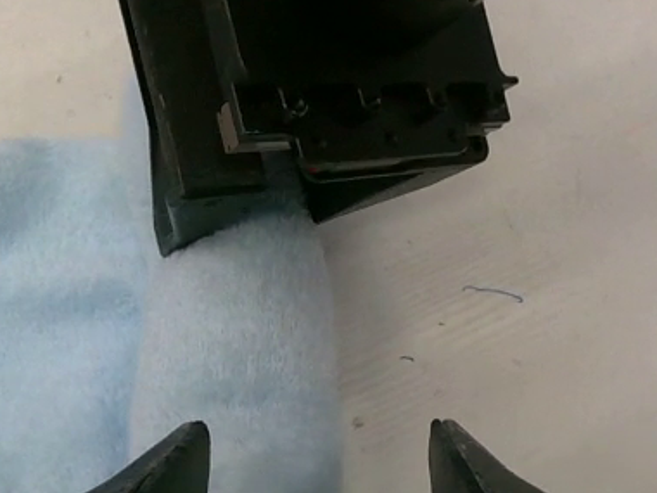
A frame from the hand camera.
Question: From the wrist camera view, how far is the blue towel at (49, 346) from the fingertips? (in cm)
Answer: 12.4 centimetres

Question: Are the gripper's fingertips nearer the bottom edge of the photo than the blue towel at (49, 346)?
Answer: yes

